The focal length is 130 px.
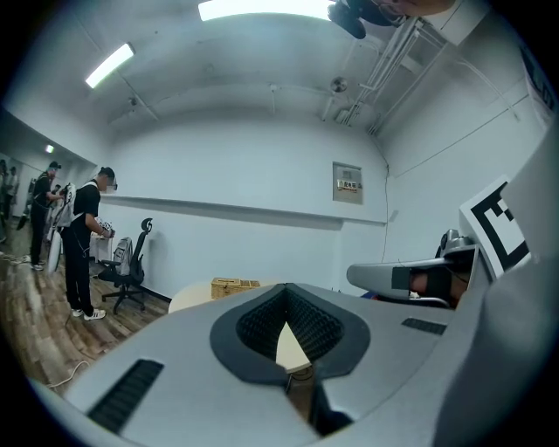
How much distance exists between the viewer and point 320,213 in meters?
1.553

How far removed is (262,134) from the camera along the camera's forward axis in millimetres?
1630

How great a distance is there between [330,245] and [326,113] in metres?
1.980

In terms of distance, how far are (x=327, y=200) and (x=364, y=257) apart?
93.1cm

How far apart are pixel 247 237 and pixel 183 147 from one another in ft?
5.408

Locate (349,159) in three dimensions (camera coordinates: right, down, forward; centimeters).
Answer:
(100.5, -92.2, 170.1)

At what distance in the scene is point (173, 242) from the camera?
148.4 cm

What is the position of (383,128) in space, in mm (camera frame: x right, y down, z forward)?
(1727, -1575, 1603)

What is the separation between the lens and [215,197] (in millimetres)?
1474

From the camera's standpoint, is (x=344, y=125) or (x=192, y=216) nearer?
(x=192, y=216)

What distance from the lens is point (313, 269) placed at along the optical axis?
5.262 ft

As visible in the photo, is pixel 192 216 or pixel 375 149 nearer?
pixel 192 216

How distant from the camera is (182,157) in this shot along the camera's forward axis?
150.1 centimetres

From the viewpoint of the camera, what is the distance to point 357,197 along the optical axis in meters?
1.644

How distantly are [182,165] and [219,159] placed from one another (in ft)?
1.813

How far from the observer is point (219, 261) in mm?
1517

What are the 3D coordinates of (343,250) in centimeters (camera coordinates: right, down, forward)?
(80.3, 36.3, 158.5)

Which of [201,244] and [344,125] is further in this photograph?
[344,125]

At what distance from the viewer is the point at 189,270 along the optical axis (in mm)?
1464

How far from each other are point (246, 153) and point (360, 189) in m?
1.626

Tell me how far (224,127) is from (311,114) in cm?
137.6
